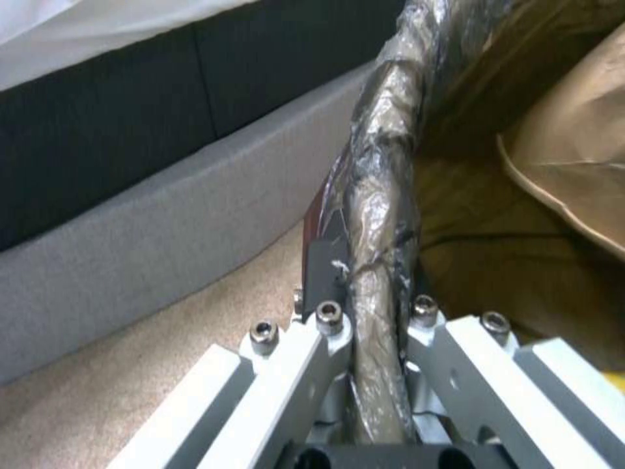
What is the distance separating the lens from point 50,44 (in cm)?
29.9

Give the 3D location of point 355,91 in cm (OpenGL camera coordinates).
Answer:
(8.9, 22.8, -65.6)

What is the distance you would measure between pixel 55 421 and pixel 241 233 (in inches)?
13.09

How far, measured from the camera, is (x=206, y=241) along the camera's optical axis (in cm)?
52.7

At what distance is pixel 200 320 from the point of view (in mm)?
533

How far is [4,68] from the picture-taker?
0.287m

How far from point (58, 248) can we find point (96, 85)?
167mm

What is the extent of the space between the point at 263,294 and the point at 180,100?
27.1cm

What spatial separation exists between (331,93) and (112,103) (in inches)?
14.66

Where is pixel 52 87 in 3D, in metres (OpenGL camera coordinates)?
(-0.273, 0.119, -0.327)

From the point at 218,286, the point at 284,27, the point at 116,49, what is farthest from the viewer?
the point at 218,286

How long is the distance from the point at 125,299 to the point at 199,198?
0.550ft

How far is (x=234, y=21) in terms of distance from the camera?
43.7cm

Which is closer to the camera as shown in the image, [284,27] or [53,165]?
[53,165]

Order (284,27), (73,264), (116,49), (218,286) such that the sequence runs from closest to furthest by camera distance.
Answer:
(116,49), (73,264), (284,27), (218,286)

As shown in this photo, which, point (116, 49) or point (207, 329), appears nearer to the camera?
point (116, 49)

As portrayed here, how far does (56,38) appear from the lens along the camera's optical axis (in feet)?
0.979

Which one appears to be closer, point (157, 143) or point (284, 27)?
point (157, 143)

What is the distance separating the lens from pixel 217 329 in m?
0.523

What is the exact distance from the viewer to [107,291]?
468 mm

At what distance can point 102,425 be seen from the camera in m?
0.430

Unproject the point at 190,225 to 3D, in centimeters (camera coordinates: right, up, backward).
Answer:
(-19.1, 1.5, -49.5)

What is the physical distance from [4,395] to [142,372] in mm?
194
